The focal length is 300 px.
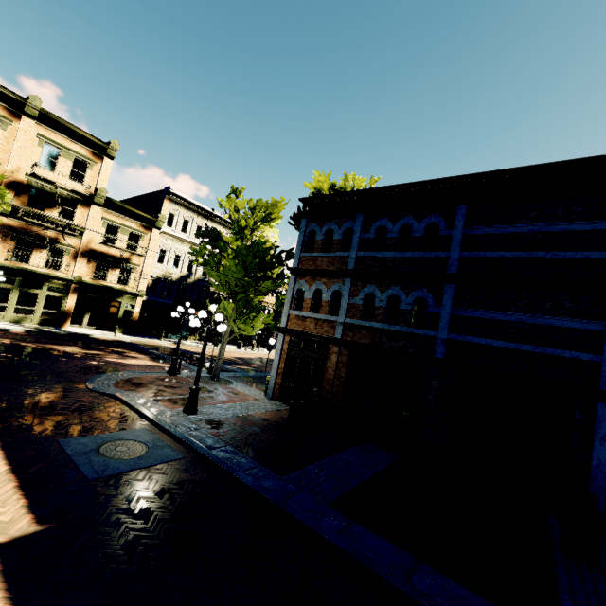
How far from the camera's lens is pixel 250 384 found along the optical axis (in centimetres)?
1645

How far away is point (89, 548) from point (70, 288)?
980 inches

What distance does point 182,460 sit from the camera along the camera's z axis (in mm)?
7164

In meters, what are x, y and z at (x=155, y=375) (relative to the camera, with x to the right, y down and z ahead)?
(-7.08, 3.48, 14.57)

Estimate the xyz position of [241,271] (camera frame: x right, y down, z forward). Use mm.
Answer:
(-2973, -1544, 14750)

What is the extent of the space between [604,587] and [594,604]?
0.81 metres

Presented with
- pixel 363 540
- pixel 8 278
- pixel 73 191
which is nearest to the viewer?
pixel 363 540

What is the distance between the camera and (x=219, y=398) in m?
12.7

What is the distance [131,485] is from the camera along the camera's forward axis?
5852 millimetres

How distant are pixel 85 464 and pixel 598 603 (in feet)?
31.1

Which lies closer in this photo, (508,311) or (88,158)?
(508,311)

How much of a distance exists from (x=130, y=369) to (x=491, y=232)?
54.7ft

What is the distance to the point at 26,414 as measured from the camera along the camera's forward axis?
7992 mm

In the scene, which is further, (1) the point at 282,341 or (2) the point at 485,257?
(1) the point at 282,341

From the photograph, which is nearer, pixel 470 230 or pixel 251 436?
pixel 251 436

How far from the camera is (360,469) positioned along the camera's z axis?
8.29 meters

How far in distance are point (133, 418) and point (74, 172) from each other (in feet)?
76.0

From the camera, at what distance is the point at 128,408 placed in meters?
9.82

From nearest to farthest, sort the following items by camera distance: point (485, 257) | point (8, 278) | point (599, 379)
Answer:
point (599, 379)
point (485, 257)
point (8, 278)

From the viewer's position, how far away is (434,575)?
15.8 ft

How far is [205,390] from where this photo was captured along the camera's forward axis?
44.1ft

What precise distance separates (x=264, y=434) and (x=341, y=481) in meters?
3.08

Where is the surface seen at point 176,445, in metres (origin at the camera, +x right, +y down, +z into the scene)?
(-3.29, 3.71, 7.88)
